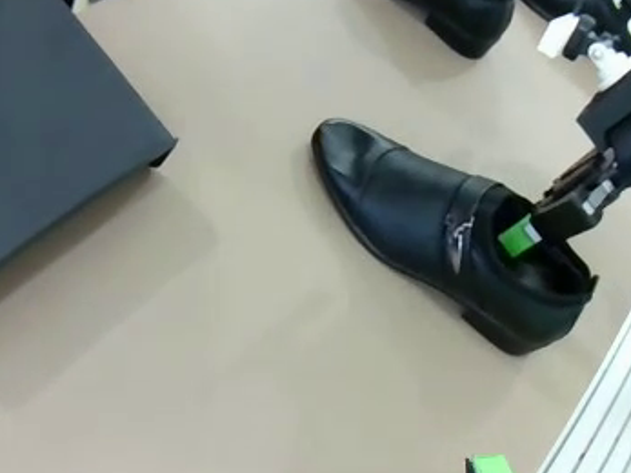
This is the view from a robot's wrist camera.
<question>Depth-wise, the spot at (450, 62) or the spot at (142, 19): which comes first?</question>
<answer>That would be the spot at (142, 19).</answer>
<question>Please estimate how far the spot at (450, 62) lies from the spot at (411, 452).</question>
<answer>Just about 44.4 centimeters.</answer>
<question>Estimate the camera's range to the spot at (399, 346).</question>
<answer>It's 52.5 centimeters away.</answer>
<question>What is the depth value of the spot at (411, 452)?</question>
<answer>It's about 48.3 centimeters away.</answer>
